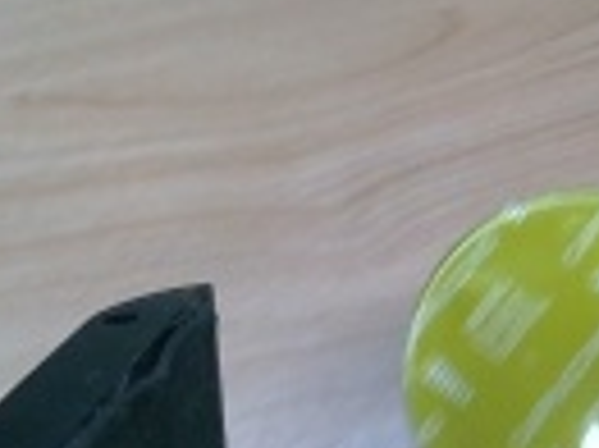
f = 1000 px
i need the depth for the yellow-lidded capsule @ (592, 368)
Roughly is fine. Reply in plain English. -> 13 centimeters from the camera.
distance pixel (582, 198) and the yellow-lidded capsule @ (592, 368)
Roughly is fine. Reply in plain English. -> Approximately 3 centimeters.
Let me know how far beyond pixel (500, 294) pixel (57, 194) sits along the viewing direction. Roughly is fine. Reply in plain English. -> Approximately 6 centimeters.
